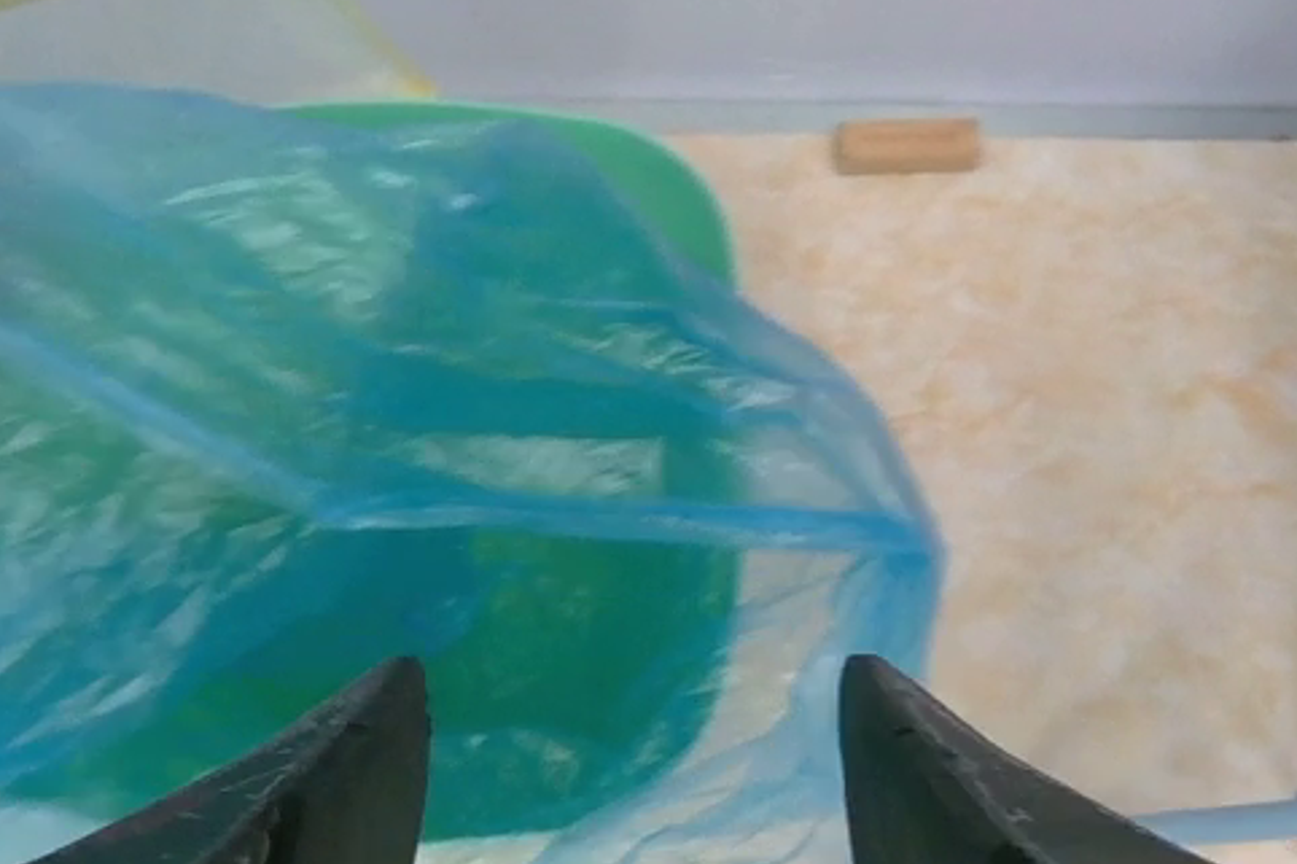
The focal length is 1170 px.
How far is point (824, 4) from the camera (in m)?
0.607
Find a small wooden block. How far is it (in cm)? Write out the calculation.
Location: (908, 144)
Edges: (830, 145), (983, 145)
Span in pixels = 983 − 830 = 153 px
Physical span ≈ 8.3 cm
Depth = focal length × physical span / span in pixels = 1170 × 8.3 / 153 = 63.5 cm
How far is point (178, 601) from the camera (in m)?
0.232
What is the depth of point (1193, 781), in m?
0.527
